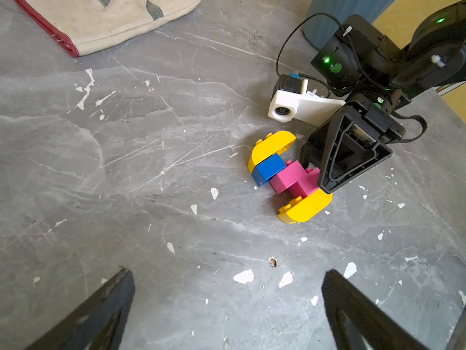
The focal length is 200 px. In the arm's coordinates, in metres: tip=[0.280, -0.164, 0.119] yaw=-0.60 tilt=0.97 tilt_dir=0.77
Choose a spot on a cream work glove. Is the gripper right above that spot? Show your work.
Cream work glove: pixel (113, 21)
Spot straight below the gripper: (193, 278)
Error right in the image ≈ -0.139 m
Error up in the image ≈ 0.302 m
Image right, in the arm's axes = (cos(yaw), sin(yaw)) = (cos(-0.60), sin(-0.60)) = (0.825, -0.565)
Image up, in the arm's axes = (-sin(yaw), cos(yaw)) = (0.565, 0.825)
Move = error right × image right + error up × image up = -0.139 × (0.825, -0.565) + 0.302 × (0.565, 0.825) = (0.056, 0.328) m
New position = tip + move = (0.280, -0.164) + (0.056, 0.328) = (0.336, 0.164) m
Length of the move = √(0.056² + 0.328²) = 0.333 m
Lined up (within 0.02 m)? 0.333 ≥ 0.02, so no
